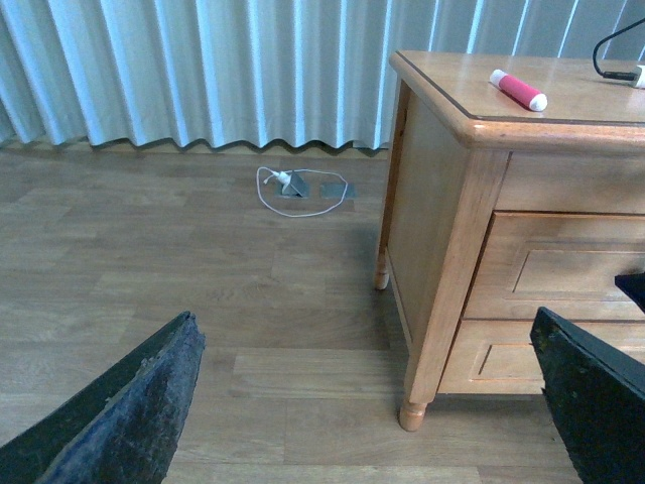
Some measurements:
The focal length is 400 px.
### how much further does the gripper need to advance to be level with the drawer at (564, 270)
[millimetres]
approximately 294 mm

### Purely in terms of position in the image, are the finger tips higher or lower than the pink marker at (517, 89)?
lower

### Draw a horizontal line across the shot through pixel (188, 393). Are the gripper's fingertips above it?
yes

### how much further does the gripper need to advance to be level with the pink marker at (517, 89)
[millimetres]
approximately 344 mm

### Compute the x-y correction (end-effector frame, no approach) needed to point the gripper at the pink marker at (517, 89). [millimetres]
right 185 mm; up 5 mm

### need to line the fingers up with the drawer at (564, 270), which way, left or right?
right

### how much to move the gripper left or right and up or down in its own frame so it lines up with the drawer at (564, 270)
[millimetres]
right 262 mm; down 178 mm

